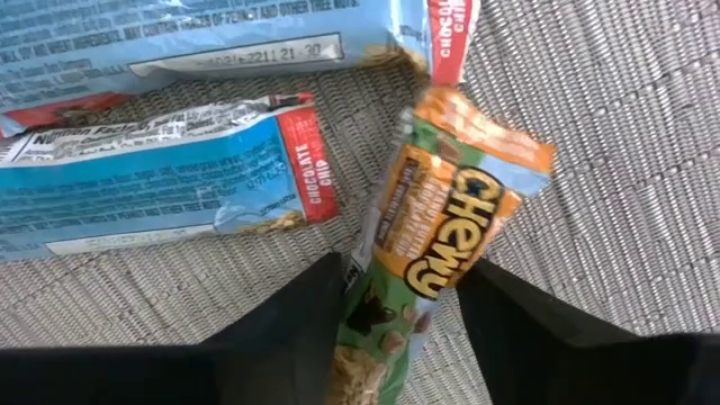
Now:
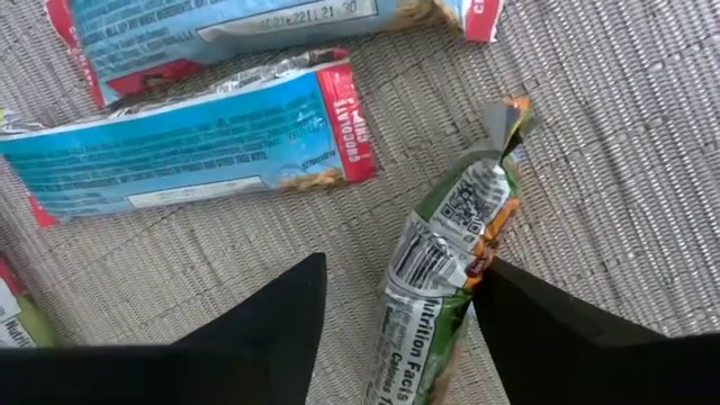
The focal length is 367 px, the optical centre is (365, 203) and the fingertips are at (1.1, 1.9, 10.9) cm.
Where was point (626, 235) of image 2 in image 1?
[571, 262]
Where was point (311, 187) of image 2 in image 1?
[269, 230]
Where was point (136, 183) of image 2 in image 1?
[57, 230]
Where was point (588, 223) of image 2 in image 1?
[540, 252]
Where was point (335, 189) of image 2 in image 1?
[295, 229]
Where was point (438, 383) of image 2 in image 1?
out of view
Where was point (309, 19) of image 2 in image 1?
[267, 60]
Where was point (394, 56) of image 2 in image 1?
[354, 91]
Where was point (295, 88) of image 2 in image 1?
[254, 134]
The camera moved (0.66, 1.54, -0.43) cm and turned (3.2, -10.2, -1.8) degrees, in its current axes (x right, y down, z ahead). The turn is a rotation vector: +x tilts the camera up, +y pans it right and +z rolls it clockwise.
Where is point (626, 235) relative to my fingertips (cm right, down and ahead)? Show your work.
In image 1: (571, 262)
Lens distortion: small
Corrected for the turn = (571, 262) rotated by (-3.2, 10.2, 1.8) degrees = (668, 301)
Shift in y = 301 - 235 = 66 px
Pixels from centre = 301 - 203 = 98 px
Depth = (focal length * move down - pixels from centre * move ahead) / shift = (367 * 1.54 - 98 * (-0.43)) / 66 = (565.18 - (-42.14)) / 66 = 607.32 / 66 = 9.2 cm
Right of the camera = (x - centre x) * depth / focal length = (626 - 365) * 9.2 / 367 = 6.5 cm
Down from the camera = (y - centre y) * depth / focal length = (235 - 203) * 9.2 / 367 = 0.8 cm
From the fingertips = (right, down, depth) - fingertips = (6.5, 0.8, 9.2) - (1.1, 1.9, 10.9) = (5.4, -1.1, -1.7) cm
Would closing now pinch that exact spot? no
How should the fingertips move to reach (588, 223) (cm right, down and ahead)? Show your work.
In image 1: (540, 252)
Lens distortion: small
Corrected for the turn = (540, 252) rotated by (-3.2, 10.2, 1.8) degrees = (629, 287)
Shift in y = 287 - 223 = 64 px
Pixels from centre = 287 - 203 = 84 px
Depth = (focal length * move down - pixels from centre * move ahead) / shift = (367 * 1.54 - 84 * (-0.43)) / 64 = (565.18 - (-36.12)) / 64 = 601.3 / 64 = 9.4 cm
Right of the camera = (x - centre x) * depth / focal length = (588 - 365) * 9.4 / 367 = 5.7 cm
Down from the camera = (y - centre y) * depth / focal length = (223 - 203) * 9.4 / 367 = 0.5 cm
From the fingertips = (right, down, depth) - fingertips = (5.7, 0.5, 9.4) - (1.1, 1.9, 10.9) = (4.6, -1.4, -1.5) cm
Would closing now pinch that exact spot? maybe
